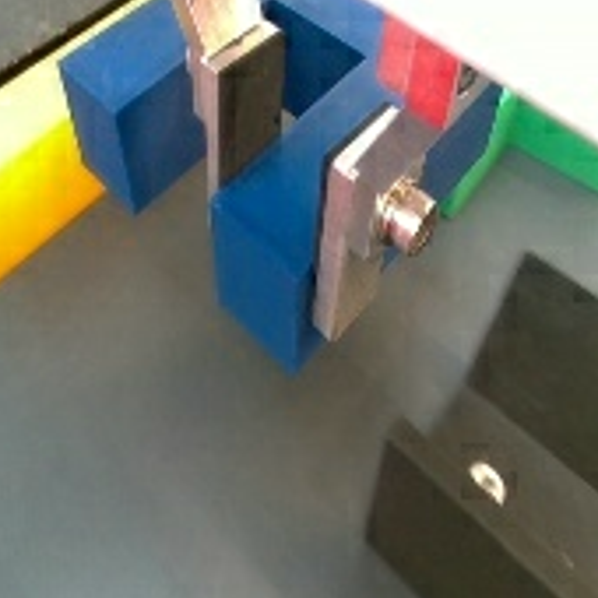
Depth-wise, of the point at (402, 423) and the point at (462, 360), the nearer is the point at (402, 423).
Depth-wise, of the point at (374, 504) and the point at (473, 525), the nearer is the point at (473, 525).
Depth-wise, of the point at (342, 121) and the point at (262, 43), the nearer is the point at (262, 43).
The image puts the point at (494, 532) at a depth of 127 mm.
